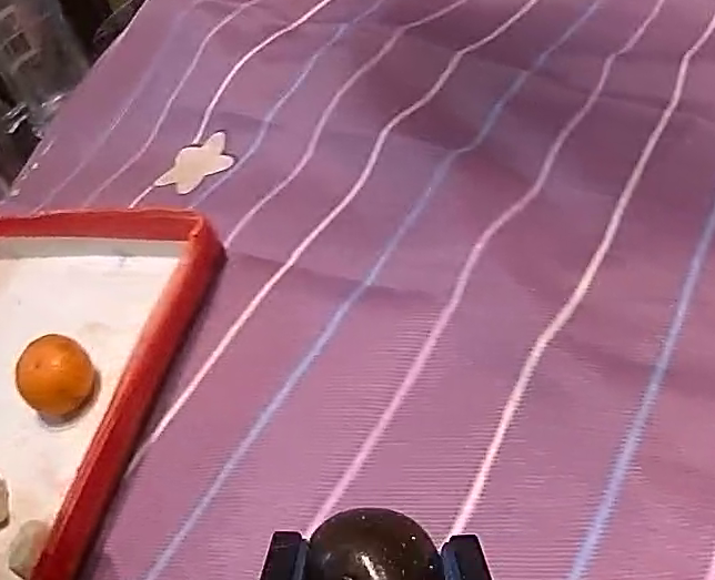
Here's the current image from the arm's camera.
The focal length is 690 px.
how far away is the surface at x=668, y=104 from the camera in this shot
0.345 m, roughly.
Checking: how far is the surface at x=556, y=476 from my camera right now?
Depth: 0.221 m.
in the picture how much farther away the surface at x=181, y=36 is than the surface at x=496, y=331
It's 0.200 m farther away.
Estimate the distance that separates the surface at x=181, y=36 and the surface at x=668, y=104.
roughly 0.334 m
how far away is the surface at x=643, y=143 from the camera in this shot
Approximately 0.327 m.
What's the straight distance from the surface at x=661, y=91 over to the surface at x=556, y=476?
0.249 m
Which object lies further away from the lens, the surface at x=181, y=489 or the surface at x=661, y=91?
The surface at x=661, y=91, by depth.
